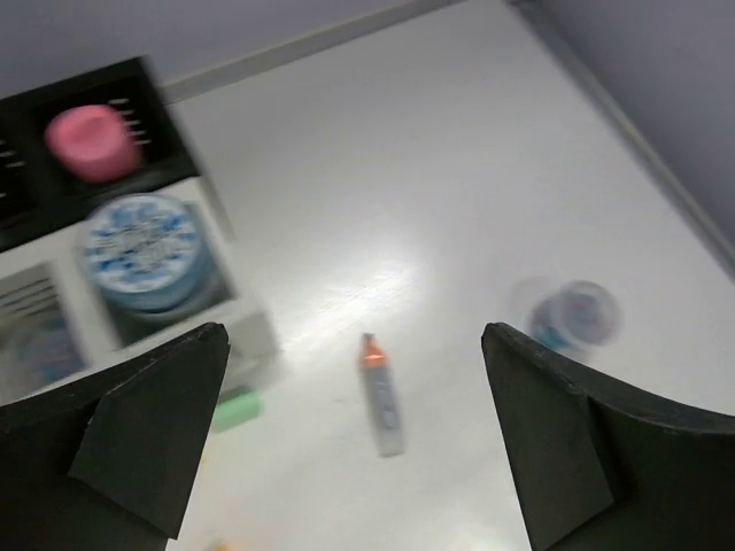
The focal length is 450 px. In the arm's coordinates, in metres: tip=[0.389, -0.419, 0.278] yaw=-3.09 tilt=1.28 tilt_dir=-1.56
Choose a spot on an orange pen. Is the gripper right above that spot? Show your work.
Orange pen: at (373, 361)
Going straight down, the gripper lands at: (320, 412)
Gap right in the picture: about 0.045 m
Gap up in the picture: about 0.043 m
Picture right, in the arm's axes = (cos(yaw), sin(yaw)) = (cos(-3.09), sin(-3.09)) = (-0.999, -0.052)
Picture up, in the arm's axes = (-sin(yaw), cos(yaw)) = (0.052, -0.999)
Move = gap right * picture right + gap up * picture up = 0.045 * (-0.999, -0.052) + 0.043 * (0.052, -0.999) = (-0.043, -0.045) m
Target = tip + move = (0.389, -0.419) + (-0.043, -0.045) = (0.346, -0.464) m
Length of the move = sqrt((-0.043)^2 + (-0.045)^2) = 0.062 m
Lined up (within 0.02 m)? 0.062 >= 0.02, so no
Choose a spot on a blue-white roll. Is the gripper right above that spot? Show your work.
Blue-white roll: at (144, 243)
Going straight down, the gripper lands at: (320, 412)
Gap right in the picture: about -0.105 m
Gap up in the picture: about 0.069 m
Picture right, in the arm's axes = (cos(yaw), sin(yaw)) = (cos(-3.09), sin(-3.09)) = (-0.999, -0.052)
Picture up, in the arm's axes = (-sin(yaw), cos(yaw)) = (0.052, -0.999)
Move = gap right * picture right + gap up * picture up = -0.105 * (-0.999, -0.052) + 0.069 * (0.052, -0.999) = (0.108, -0.063) m
Target = tip + move = (0.389, -0.419) + (0.108, -0.063) = (0.497, -0.482) m
Length of the move = sqrt(0.108^2 + (-0.063)^2) = 0.125 m
Lined up (within 0.02 m)? 0.125 >= 0.02, so no
